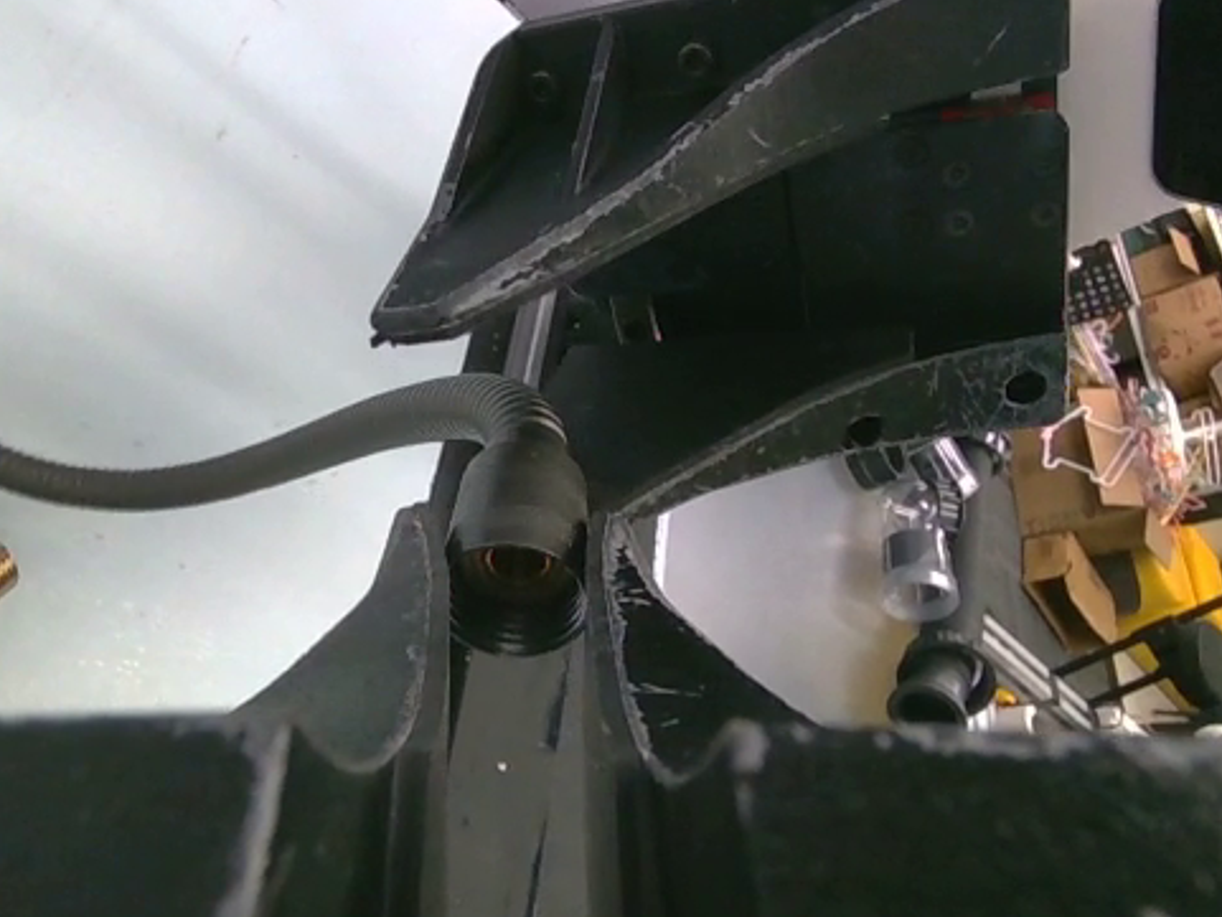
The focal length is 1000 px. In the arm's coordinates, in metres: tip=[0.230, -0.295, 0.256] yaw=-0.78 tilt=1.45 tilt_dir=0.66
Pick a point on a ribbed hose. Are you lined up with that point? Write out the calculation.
Ribbed hose: pixel (483, 410)
Spot straight below the gripper: (527, 511)
Gap right in the picture: about -0.001 m
Gap up in the picture: about 0.020 m
Picture right, in the arm's axes = (cos(yaw), sin(yaw)) = (cos(-0.78), sin(-0.78)) = (0.711, -0.703)
Picture up, in the arm's axes = (-sin(yaw), cos(yaw)) = (0.703, 0.711)
Move = gap right * picture right + gap up * picture up = -0.001 * (0.711, -0.703) + 0.020 * (0.703, 0.711) = (0.013, 0.015) m
Target = tip + move = (0.230, -0.295) + (0.013, 0.015) = (0.243, -0.280) m
Length of the move = sqrt(0.013^2 + 0.015^2) = 0.01985 m
Lined up (within 0.02 m)? 0.01985 < 0.02, so yes
